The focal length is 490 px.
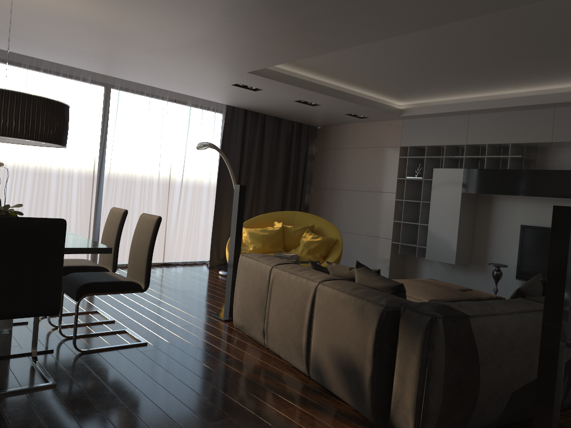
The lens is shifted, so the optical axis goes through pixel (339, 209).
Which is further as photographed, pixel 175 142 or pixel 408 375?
pixel 175 142

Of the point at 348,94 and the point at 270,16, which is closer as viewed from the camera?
the point at 270,16

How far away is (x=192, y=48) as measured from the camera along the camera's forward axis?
4.59m

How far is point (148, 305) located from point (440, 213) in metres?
3.89

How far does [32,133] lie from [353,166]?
5313mm

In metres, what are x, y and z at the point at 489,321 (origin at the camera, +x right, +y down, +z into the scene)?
(0.80, 0.60, 2.63)

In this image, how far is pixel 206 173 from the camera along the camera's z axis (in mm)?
7791

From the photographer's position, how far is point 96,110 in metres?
6.45

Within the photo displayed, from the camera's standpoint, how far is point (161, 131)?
713 cm

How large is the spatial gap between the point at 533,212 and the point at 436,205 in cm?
126

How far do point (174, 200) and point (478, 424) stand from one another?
234 inches

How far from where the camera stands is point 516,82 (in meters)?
5.44

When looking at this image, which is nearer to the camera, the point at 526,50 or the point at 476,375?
the point at 476,375

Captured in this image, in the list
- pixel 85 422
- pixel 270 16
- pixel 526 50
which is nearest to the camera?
pixel 85 422

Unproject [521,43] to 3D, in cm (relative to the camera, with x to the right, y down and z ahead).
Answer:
(156, -142, 421)

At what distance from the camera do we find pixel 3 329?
315 centimetres

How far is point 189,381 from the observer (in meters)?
3.04

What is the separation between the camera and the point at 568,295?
2373 mm

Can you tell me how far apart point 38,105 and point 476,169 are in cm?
490

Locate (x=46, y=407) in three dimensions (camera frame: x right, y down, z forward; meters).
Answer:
(-1.52, 1.03, 2.54)

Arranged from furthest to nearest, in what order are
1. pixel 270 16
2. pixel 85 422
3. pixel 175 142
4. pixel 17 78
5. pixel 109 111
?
pixel 175 142
pixel 109 111
pixel 17 78
pixel 270 16
pixel 85 422

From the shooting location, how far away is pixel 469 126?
255 inches

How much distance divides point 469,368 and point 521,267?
13.0ft
